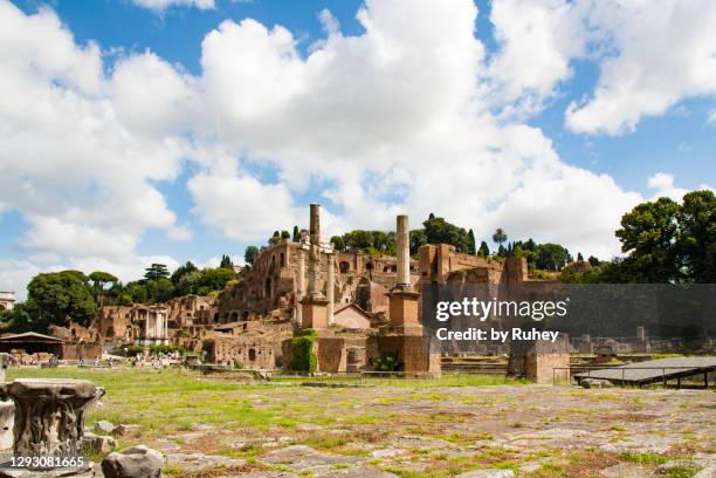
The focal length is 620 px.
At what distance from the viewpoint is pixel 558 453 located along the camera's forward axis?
8047 millimetres

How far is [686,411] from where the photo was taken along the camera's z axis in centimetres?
1266

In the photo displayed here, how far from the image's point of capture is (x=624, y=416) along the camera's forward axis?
1202 centimetres

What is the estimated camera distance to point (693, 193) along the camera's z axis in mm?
47938

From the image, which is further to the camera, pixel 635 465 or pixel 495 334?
pixel 495 334

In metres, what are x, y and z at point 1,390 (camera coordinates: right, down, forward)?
(-4.71, 2.00, 8.23)

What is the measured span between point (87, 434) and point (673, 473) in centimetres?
727

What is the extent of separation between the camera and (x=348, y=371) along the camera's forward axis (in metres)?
25.6

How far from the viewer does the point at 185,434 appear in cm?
1011

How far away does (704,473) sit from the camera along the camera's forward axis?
648cm

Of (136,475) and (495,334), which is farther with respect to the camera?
(495,334)

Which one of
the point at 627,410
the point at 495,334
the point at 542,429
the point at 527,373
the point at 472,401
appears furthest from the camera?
the point at 495,334

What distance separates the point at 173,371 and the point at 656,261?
118ft

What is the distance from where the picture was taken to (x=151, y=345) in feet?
228

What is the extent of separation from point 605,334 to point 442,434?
4410 cm

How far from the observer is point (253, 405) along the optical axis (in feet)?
47.8

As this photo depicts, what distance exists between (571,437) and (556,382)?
15658mm

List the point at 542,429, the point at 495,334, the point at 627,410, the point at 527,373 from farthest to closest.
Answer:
the point at 495,334 → the point at 527,373 → the point at 627,410 → the point at 542,429

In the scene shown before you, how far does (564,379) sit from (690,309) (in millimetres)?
23232

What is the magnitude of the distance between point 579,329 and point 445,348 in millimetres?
12644

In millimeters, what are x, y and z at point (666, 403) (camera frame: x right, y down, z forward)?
(7229, 3854, 14586)

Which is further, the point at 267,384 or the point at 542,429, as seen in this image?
the point at 267,384

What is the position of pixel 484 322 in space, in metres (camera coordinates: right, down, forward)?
(14.09, 9.29, 69.06)
